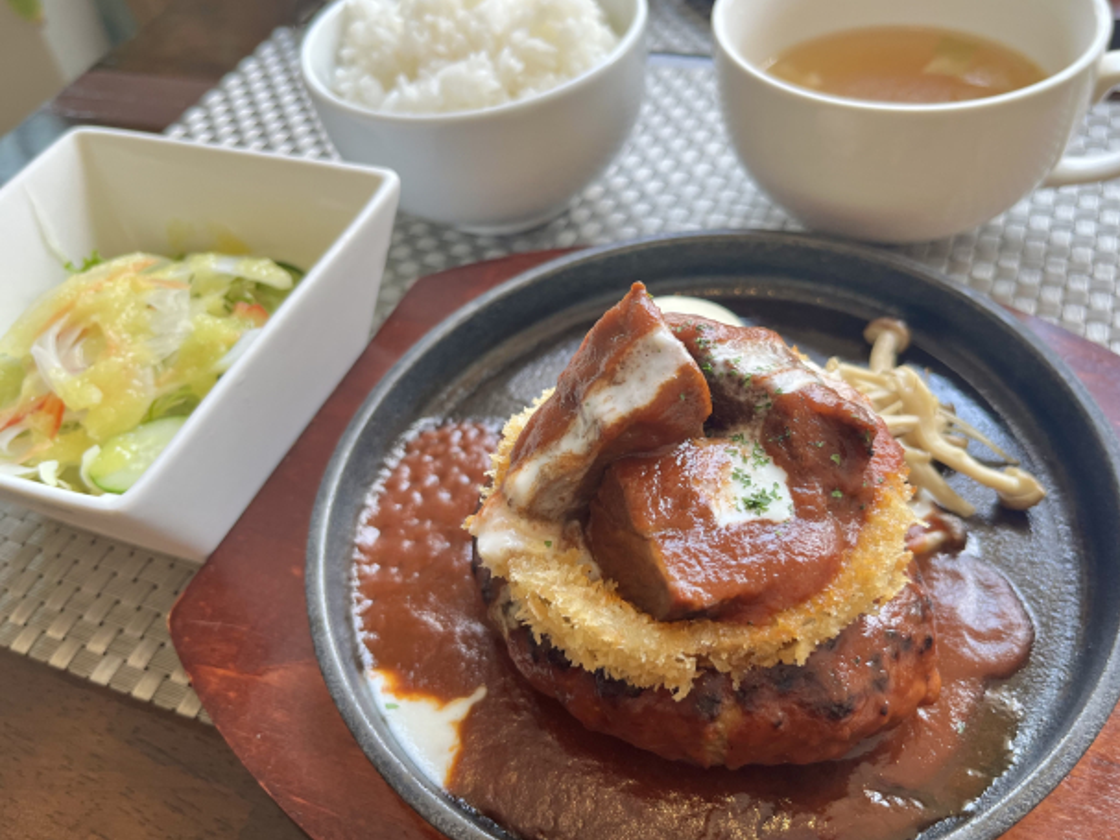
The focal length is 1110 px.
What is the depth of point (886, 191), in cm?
35.1
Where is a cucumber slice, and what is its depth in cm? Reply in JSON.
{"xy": [131, 455], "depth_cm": 32.7}
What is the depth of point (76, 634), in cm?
31.4
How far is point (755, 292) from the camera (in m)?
0.355
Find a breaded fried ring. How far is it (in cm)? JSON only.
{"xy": [696, 641], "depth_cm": 24.9}
